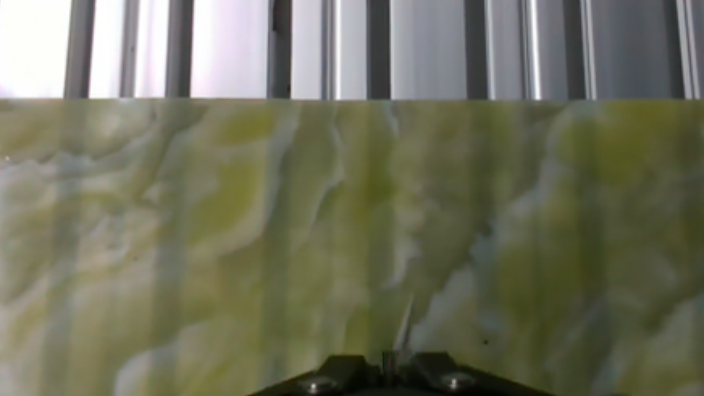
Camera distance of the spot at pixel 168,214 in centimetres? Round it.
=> Around 28cm
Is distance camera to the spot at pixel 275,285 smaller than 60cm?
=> Yes
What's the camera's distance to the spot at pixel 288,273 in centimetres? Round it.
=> Around 28cm
